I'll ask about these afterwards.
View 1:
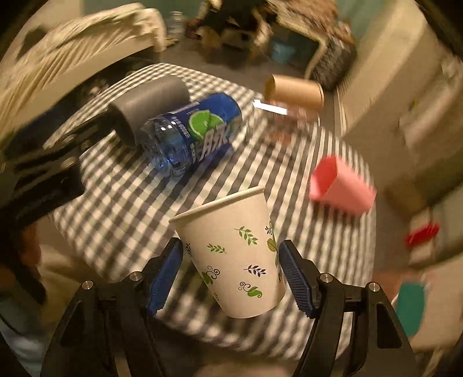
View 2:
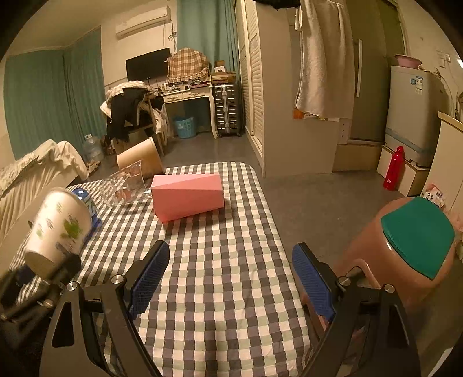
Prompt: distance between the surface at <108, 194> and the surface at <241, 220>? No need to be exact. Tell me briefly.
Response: About 23 centimetres, straight-line.

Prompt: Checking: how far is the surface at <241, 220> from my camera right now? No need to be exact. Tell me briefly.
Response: 24 centimetres or so.

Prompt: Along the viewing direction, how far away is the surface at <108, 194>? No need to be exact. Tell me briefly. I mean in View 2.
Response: Depth: 26 centimetres.

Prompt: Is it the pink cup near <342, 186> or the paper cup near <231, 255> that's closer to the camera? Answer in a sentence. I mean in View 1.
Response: It's the paper cup.

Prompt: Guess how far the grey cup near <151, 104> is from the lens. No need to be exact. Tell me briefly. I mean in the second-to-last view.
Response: Looks like 17 centimetres.

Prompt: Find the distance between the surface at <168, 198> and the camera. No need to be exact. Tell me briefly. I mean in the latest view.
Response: Close to 22 centimetres.

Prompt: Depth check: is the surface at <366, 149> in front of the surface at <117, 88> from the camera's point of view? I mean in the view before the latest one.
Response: No

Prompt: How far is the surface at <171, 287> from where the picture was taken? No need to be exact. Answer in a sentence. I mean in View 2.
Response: It's roughly 16 centimetres from the lens.

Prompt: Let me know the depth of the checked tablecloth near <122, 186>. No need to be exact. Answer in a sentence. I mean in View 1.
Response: It's about 18 centimetres away.

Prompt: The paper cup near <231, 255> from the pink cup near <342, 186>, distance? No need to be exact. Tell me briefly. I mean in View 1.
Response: About 17 centimetres apart.

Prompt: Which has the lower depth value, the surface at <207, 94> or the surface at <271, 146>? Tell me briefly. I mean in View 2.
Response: Looks like the surface at <271, 146>.

